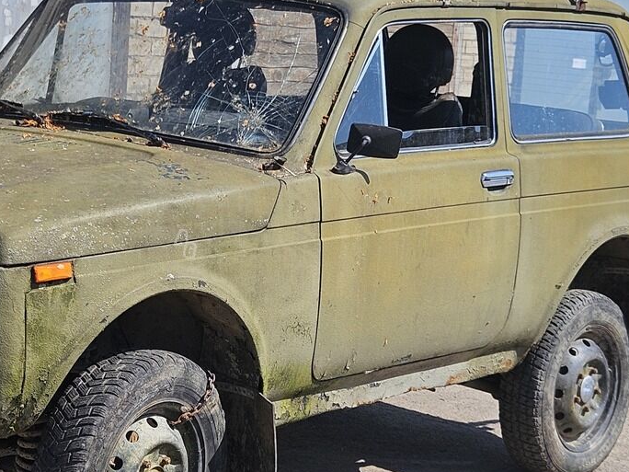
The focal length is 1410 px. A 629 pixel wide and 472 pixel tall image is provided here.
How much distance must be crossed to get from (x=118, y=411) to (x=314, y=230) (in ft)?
3.22

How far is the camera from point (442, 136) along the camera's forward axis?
527 centimetres

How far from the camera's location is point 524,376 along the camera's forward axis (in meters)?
5.80

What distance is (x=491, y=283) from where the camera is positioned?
17.7ft

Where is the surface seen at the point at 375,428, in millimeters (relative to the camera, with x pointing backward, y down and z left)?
(-6670, 904, -285)

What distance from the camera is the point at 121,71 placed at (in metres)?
5.04

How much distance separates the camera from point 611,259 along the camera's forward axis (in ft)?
21.0

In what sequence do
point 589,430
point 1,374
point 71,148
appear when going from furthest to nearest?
point 589,430
point 71,148
point 1,374

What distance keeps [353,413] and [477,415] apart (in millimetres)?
638

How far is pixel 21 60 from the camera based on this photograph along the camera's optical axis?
5.33m

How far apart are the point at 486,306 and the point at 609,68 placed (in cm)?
145

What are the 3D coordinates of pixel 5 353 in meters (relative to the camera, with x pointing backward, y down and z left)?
(-3.66, 0.31, 0.81)

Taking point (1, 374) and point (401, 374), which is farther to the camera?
point (401, 374)

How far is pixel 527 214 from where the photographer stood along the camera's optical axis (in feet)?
18.2

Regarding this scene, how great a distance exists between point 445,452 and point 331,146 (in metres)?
2.15

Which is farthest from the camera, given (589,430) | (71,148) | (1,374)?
(589,430)

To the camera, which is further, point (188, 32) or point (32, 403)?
point (188, 32)

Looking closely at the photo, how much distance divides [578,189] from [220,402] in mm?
2057

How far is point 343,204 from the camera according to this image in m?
4.70

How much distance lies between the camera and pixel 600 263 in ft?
21.0

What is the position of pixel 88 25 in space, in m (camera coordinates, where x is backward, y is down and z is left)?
(-5.33, -0.81, 0.86)

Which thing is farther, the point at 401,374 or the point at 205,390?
the point at 401,374

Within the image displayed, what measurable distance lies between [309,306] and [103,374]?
0.84 metres
